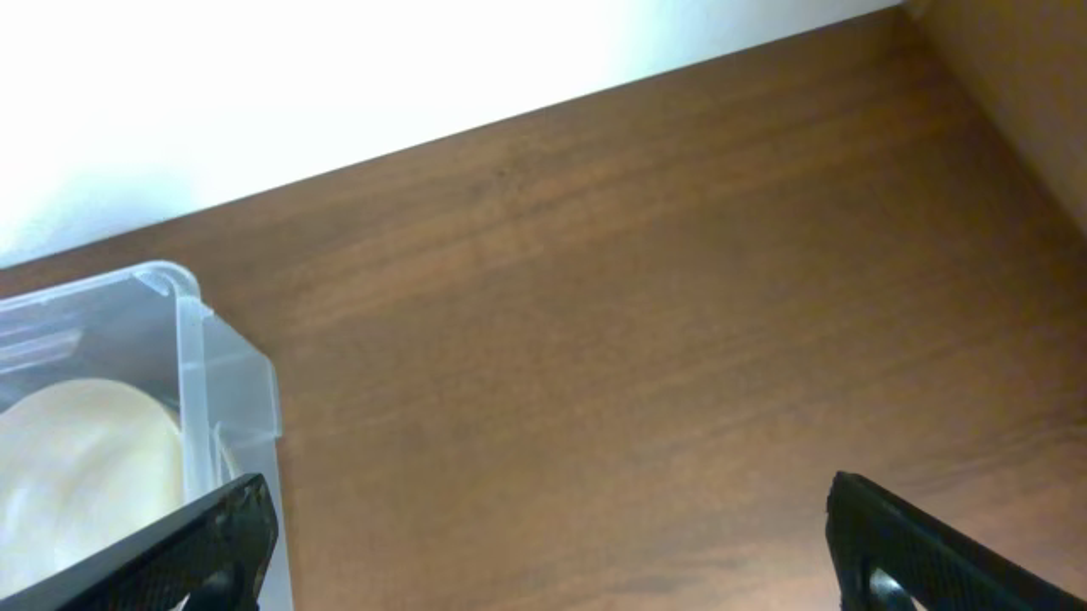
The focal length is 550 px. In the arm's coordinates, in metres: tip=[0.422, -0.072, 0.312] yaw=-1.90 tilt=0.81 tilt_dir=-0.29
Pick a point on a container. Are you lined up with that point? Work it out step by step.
Container: pixel (123, 325)
Spot straight below the gripper: (559, 520)
Gap right in the picture ≈ -0.277 m
Gap up in the picture ≈ 0.114 m
Picture right, in the arm's axes = (cos(yaw), sin(yaw)) = (cos(-1.90), sin(-1.90)) = (-0.323, -0.946)
Picture up, in the arm's axes = (-sin(yaw), cos(yaw)) = (0.946, -0.323)
Move = gap right * picture right + gap up * picture up = -0.277 * (-0.323, -0.946) + 0.114 * (0.946, -0.323) = (0.197, 0.225) m
Goal = tip + move = (0.422, -0.072) + (0.197, 0.225) = (0.619, 0.153) m
Distance to move = sqrt(0.197^2 + 0.225^2) = 0.299 m
Lined up (within 0.02 m)? 0.299 >= 0.02, so no
